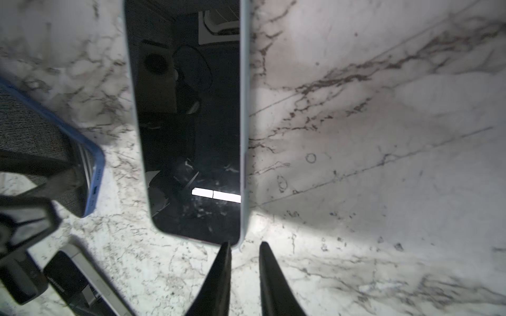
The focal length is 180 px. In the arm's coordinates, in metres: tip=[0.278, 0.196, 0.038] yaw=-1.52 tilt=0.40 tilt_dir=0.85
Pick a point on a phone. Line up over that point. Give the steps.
Phone: pixel (188, 50)
Spot straight below the gripper: (255, 224)
Offset right in the picture ≈ -0.035 m
Offset up in the picture ≈ 0.100 m
Picture right, in the arm's axes = (cos(yaw), sin(yaw)) = (cos(-1.52), sin(-1.52)) = (0.051, -0.999)
Picture up, in the arm's axes = (-sin(yaw), cos(yaw)) = (0.999, 0.051)
Move = offset right × picture right + offset up × picture up = -0.035 × (0.051, -0.999) + 0.100 × (0.999, 0.051) = (0.098, 0.040) m
Goal = tip + move = (0.278, 0.196) + (0.098, 0.040) = (0.376, 0.236) m
Length of the move = √(0.098² + 0.040²) = 0.106 m
Lined up to begin with (within 0.02 m)? 0.106 ≥ 0.02, so no
